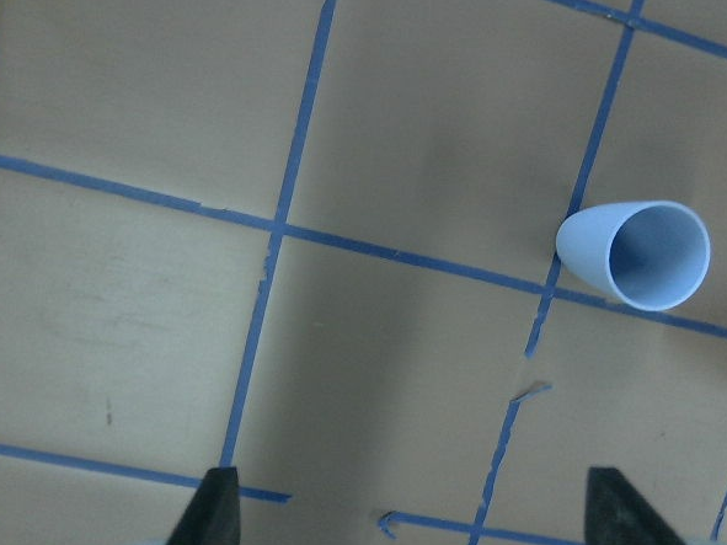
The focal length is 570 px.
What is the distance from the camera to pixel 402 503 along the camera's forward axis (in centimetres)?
52.4

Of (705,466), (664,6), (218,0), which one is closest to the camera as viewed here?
(218,0)

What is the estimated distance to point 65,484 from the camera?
0.490m

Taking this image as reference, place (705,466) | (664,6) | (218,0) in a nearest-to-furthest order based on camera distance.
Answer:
(218,0)
(664,6)
(705,466)

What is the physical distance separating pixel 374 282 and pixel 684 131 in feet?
0.981

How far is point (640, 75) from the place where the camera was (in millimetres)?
482

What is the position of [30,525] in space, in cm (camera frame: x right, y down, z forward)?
(-29.0, 22.1, 49.3)

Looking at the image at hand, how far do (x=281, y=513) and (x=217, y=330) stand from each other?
179mm

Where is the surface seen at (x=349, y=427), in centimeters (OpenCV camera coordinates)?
(-1.2, 13.8, 50.7)

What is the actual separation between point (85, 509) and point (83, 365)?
13.1 centimetres

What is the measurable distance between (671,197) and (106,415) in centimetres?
52.4

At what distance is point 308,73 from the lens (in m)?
0.455

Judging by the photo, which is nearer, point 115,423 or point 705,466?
point 115,423

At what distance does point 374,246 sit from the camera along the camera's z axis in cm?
48.3

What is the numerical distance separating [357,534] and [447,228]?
0.960ft

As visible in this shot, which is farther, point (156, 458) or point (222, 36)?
point (156, 458)

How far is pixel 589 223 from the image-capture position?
43.8cm

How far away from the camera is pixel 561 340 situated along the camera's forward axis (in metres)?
0.514

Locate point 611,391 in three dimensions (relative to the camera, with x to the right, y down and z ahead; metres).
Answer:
(0.230, 0.111, 0.527)

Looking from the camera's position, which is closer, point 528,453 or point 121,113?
point 121,113

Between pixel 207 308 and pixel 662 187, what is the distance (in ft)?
1.336

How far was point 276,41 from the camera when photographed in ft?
1.471

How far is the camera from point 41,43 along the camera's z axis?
16.96 inches
